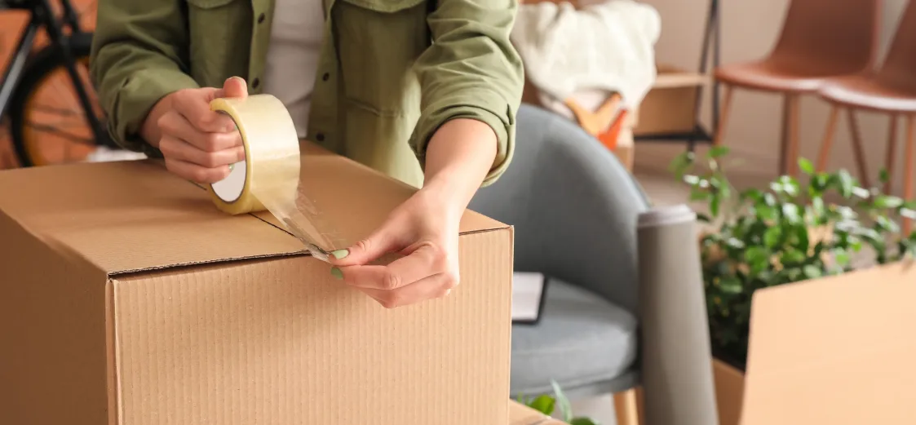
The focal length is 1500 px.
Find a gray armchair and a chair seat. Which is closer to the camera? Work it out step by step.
Gray armchair: pixel (574, 256), depth: about 316.3 cm
Chair seat: pixel (771, 77), depth: about 488.9 cm
Comparison: 316.3 < 488.9
Closer: gray armchair
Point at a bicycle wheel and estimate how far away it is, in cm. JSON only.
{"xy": [53, 109], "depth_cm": 463.4}
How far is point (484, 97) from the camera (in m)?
2.09
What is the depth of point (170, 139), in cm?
205.1
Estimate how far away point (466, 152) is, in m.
2.04
